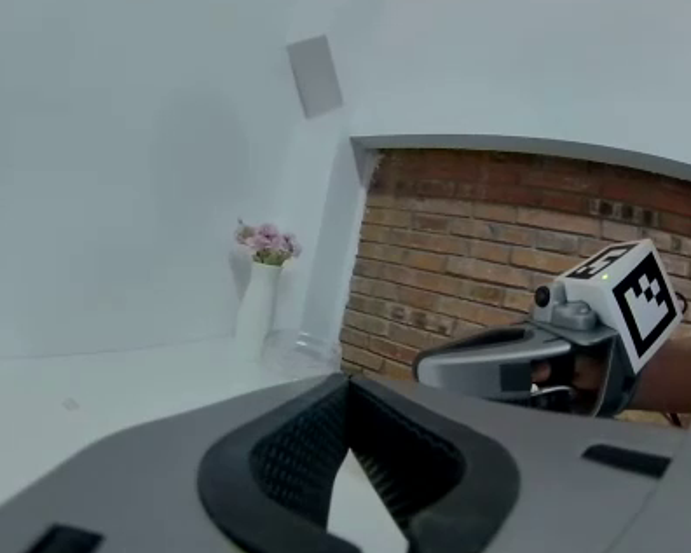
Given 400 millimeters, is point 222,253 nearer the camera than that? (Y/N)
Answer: N
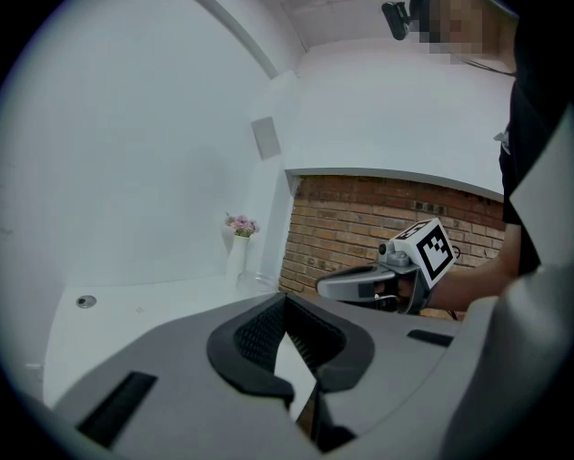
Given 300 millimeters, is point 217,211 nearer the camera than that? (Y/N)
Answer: N
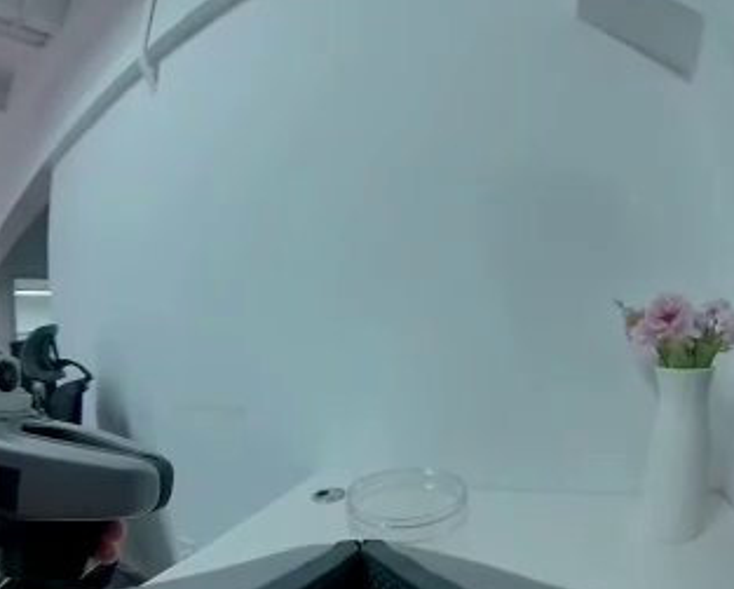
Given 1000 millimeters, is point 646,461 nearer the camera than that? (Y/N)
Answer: Y
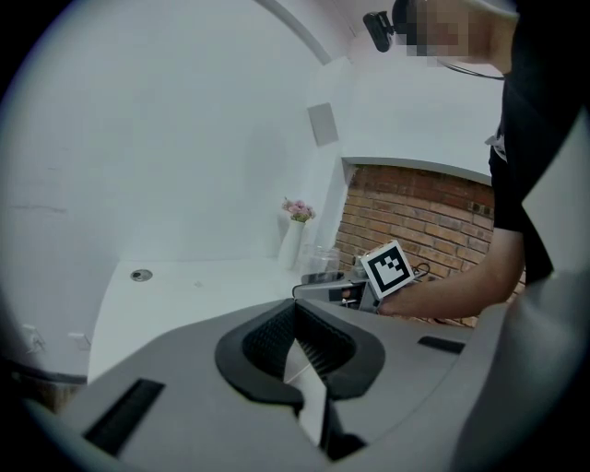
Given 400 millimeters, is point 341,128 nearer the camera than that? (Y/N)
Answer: N
